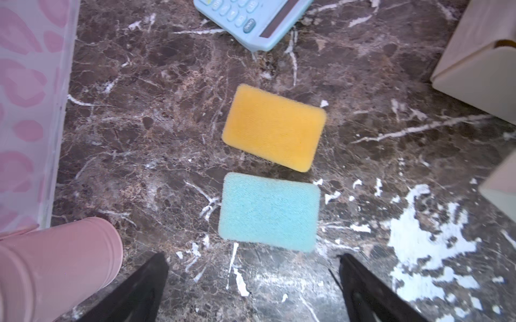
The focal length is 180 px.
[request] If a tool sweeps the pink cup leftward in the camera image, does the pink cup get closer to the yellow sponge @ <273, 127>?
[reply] no
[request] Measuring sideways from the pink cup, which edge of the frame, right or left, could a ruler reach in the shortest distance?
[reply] left
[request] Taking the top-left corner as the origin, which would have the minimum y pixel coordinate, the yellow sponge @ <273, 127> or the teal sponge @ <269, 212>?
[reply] the yellow sponge
